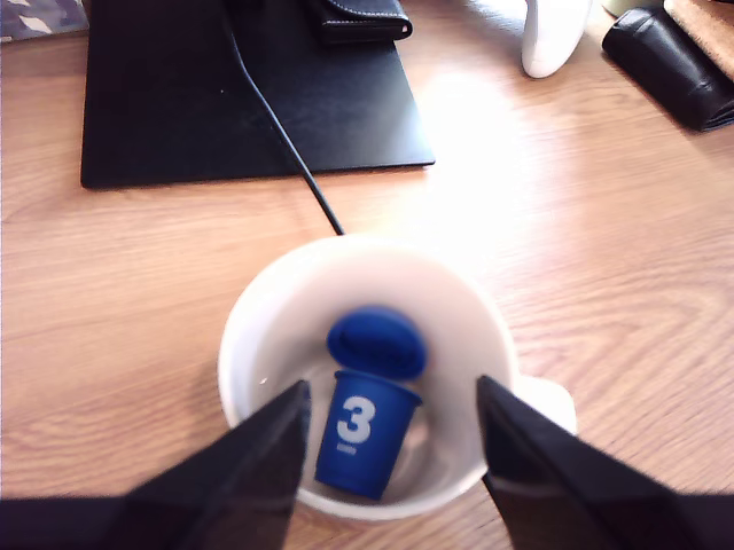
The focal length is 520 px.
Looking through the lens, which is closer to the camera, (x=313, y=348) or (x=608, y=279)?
(x=313, y=348)

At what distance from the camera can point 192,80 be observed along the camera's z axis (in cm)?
29.6

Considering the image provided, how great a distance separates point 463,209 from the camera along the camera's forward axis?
0.922 feet

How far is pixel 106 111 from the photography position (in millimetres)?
274

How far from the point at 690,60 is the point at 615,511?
1.204ft

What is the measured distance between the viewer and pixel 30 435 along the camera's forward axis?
0.190m

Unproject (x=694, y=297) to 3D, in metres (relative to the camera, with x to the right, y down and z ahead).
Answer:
(0.167, 0.012, 0.270)

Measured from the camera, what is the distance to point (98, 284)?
22.6cm

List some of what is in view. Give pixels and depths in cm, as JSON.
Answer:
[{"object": "blue coffee capsule", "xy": [365, 430], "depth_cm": 16.3}]

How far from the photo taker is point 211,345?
0.218 metres

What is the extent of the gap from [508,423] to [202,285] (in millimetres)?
167

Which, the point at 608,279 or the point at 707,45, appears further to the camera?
the point at 707,45

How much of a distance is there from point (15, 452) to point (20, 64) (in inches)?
8.79

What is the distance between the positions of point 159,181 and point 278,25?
0.474 feet

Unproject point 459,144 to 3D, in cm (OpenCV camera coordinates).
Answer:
(5.2, -7.7, 30.8)

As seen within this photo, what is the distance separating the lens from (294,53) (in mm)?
322

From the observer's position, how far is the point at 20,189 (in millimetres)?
247

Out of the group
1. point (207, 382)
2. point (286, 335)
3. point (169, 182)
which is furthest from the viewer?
point (169, 182)
